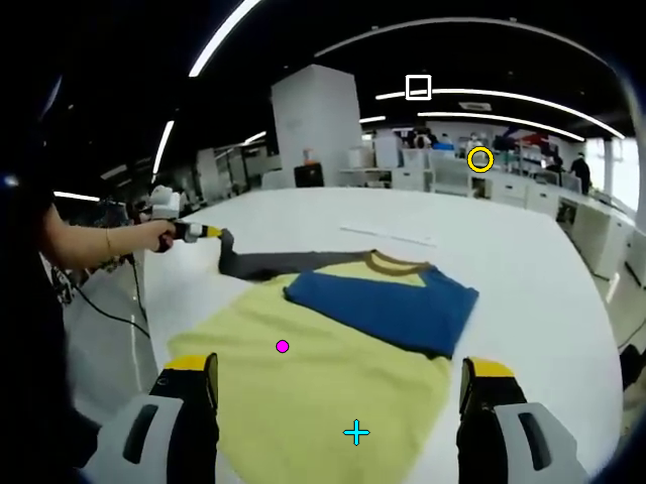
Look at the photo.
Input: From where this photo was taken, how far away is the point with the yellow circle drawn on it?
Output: Roughly 451.7 cm.
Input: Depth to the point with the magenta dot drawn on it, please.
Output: Roughly 26.5 cm.
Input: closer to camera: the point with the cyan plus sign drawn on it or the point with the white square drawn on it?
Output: The point with the cyan plus sign drawn on it.
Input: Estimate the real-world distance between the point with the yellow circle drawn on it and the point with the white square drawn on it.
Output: Roughly 265.8 cm.
